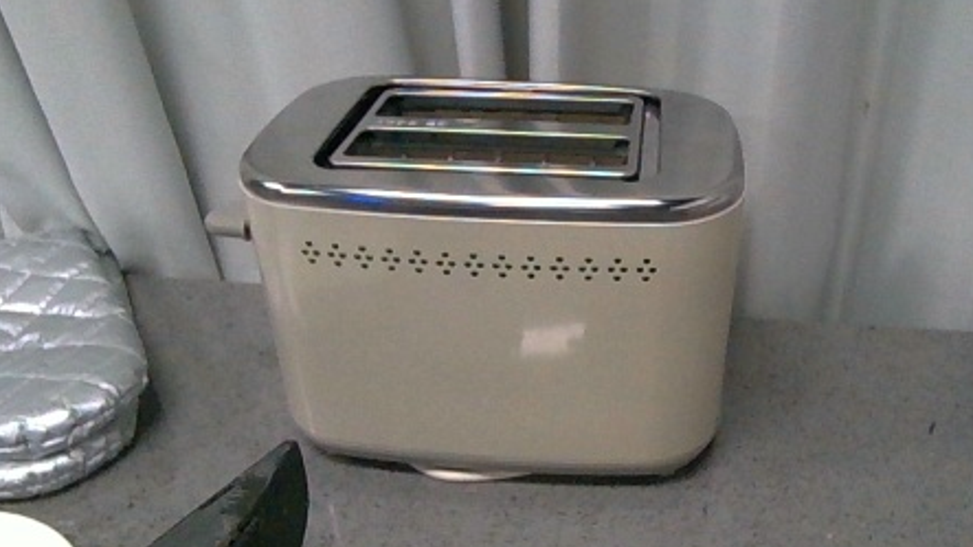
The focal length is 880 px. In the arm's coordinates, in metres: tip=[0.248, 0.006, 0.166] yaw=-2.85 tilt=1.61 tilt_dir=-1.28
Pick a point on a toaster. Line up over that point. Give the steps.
Toaster: pixel (499, 260)
Going straight down, the gripper lands: below the image
Gap right in the image ≈ -0.049 m
Gap up in the image ≈ 0.286 m
Image right, in the arm's axes = (cos(yaw), sin(yaw)) = (cos(-2.85), sin(-2.85)) = (-0.958, -0.287)
Image up, in the arm's axes = (-sin(yaw), cos(yaw)) = (0.287, -0.958)
Move = gap right · image right + gap up · image up = -0.049 · (-0.958, -0.287) + 0.286 · (0.287, -0.958) = (0.129, -0.260) m
Target = tip + move = (0.248, 0.006) + (0.129, -0.260) = (0.377, -0.254) m
Distance to move = √(0.129² + (-0.260)²) = 0.290 m
Lined up before moving (within 0.02 m)? 0.290 ≥ 0.02, so no
